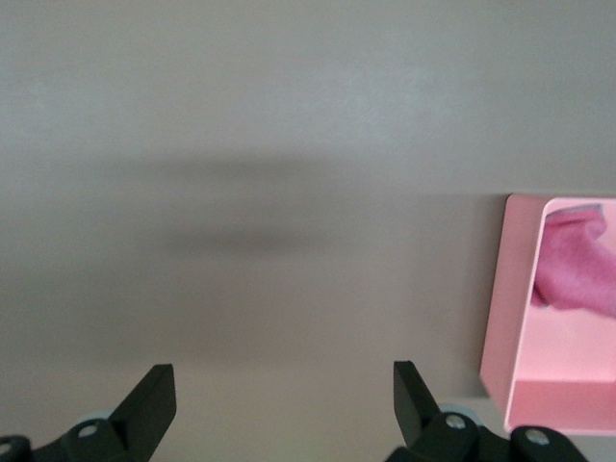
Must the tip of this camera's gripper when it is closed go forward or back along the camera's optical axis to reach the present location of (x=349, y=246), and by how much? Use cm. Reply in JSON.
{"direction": "forward", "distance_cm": 37.5}

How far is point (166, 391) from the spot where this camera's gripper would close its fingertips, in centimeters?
4.9

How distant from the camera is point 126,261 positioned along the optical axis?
1.784ft

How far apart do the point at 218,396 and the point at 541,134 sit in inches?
24.32

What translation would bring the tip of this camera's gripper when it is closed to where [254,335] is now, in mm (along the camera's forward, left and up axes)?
(410, 75, -99)

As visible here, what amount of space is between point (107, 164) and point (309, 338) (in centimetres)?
38.5

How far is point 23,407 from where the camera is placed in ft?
1.989

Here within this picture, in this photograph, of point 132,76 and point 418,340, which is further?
point 418,340

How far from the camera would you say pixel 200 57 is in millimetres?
476

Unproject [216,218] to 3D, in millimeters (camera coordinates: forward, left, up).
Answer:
(529, 134, 21)

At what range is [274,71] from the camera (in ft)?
1.577

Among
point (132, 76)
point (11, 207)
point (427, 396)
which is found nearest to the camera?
point (427, 396)

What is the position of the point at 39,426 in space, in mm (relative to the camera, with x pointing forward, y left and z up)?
(616, 451, -324)

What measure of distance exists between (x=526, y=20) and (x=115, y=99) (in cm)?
53.8

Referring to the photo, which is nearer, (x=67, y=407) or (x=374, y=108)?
(x=374, y=108)

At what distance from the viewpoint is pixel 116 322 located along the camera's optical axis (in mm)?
568

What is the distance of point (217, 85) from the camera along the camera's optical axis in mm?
485

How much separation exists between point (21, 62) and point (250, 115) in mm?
301

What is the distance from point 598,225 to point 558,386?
261mm

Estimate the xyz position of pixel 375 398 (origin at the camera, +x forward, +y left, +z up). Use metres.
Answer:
(0.603, -0.107, -0.271)

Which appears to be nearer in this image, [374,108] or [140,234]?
[374,108]

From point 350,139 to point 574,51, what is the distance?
12.00 inches

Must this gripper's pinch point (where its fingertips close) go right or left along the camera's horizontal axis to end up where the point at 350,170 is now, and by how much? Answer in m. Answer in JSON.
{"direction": "right", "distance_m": 0.066}

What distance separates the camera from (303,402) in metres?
0.605

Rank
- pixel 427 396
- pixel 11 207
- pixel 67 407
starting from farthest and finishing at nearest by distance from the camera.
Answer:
pixel 67 407, pixel 11 207, pixel 427 396

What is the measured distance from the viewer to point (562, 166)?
1.674 feet

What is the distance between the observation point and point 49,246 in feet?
1.765
